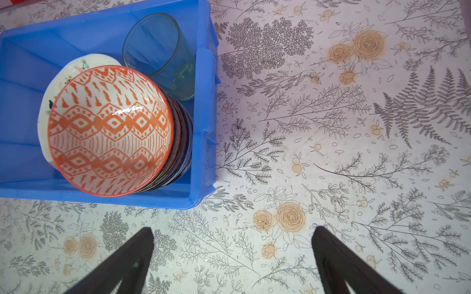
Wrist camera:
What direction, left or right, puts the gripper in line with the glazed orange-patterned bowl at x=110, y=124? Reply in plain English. From what I can see, left.
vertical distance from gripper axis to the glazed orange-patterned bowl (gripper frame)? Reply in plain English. Should be 18 millimetres up.
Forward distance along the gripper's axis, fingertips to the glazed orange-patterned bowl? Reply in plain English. 126 millimetres or so.
